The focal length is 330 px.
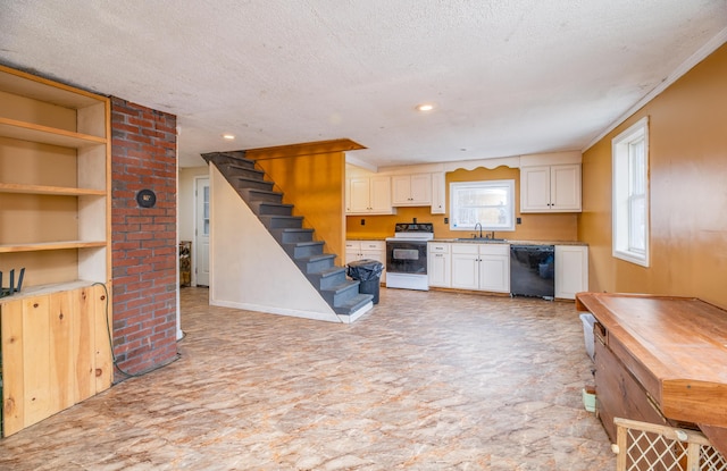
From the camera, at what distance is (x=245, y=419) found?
2111mm

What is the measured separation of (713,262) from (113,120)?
4329 mm

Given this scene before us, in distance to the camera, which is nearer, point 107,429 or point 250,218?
point 107,429

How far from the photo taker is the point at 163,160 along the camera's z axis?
118 inches

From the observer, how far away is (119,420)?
2117mm

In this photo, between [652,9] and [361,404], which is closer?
[652,9]

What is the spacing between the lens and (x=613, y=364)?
1.75 meters

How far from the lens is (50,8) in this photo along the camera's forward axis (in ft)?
5.19

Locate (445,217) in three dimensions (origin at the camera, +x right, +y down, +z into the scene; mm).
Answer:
(1599, -353, 6328)

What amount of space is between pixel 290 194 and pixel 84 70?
322 centimetres

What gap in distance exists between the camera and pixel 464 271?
5.66 metres

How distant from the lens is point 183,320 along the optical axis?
168 inches

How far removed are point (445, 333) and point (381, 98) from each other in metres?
2.59

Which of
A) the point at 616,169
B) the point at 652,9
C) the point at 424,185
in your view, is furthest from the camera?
the point at 424,185

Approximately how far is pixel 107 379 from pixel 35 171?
5.48 ft

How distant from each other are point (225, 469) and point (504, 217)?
18.3ft

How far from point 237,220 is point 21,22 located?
3.25 metres

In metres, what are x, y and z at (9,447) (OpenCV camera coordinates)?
(-2.03, 1.22, 1.87)

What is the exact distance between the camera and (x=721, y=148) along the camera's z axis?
6.15 ft

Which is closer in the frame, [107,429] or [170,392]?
[107,429]

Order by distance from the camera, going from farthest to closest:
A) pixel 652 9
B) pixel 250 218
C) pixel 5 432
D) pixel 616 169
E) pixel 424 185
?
pixel 424 185 → pixel 250 218 → pixel 616 169 → pixel 5 432 → pixel 652 9

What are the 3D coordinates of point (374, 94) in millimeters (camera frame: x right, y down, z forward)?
(90, -1179, 2727)

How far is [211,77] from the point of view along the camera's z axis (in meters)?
2.39
